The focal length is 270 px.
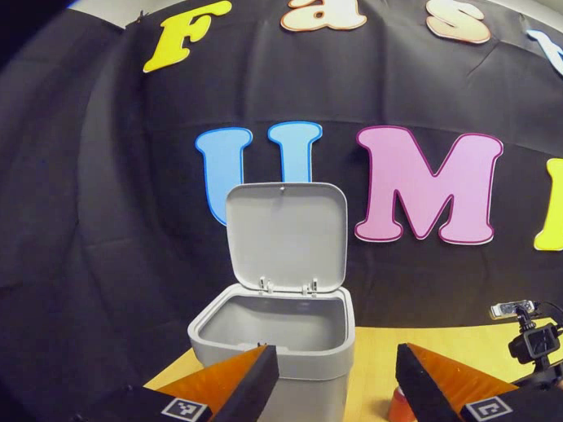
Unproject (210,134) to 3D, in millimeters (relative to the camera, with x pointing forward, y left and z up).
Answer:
(659, 197, 232)

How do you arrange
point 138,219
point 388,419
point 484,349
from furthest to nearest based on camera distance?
point 138,219
point 484,349
point 388,419

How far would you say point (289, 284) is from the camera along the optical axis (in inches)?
17.06

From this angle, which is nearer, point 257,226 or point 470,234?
point 257,226

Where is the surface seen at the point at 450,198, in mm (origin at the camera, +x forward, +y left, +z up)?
(520, -394, 44)

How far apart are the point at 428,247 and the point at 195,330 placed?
0.560m

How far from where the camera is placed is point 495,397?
4.2 cm

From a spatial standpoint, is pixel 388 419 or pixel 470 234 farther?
pixel 470 234

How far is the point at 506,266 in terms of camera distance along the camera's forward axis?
19.34 inches

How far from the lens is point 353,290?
0.664 meters

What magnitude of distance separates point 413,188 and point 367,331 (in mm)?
493

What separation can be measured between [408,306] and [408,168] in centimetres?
43.7

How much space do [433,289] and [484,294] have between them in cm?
16.8

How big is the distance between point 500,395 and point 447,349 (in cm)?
67.3

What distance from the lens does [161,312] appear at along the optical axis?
0.845m

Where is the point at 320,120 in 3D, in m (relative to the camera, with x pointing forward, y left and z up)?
(0.586, -0.084, 0.249)

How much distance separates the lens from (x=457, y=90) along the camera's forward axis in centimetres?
46.0

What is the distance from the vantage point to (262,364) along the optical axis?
0.372 feet

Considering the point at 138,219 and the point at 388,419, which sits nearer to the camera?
the point at 388,419

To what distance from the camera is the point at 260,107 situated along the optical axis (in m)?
0.617

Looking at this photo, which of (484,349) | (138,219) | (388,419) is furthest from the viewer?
(138,219)

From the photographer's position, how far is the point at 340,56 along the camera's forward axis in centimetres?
53.6

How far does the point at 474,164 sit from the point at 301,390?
2.040ft
